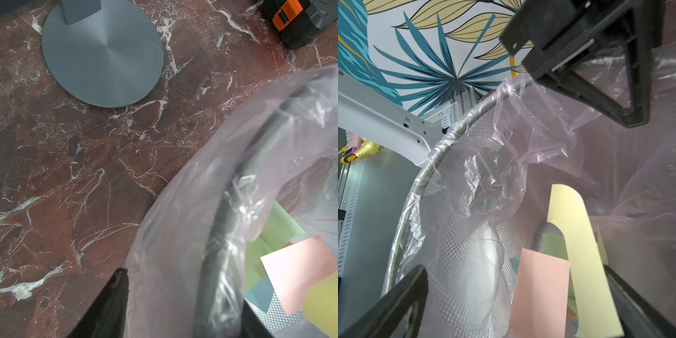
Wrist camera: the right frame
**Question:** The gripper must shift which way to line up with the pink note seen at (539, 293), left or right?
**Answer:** right

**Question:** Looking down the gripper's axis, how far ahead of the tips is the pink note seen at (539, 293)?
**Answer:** 5.2 cm

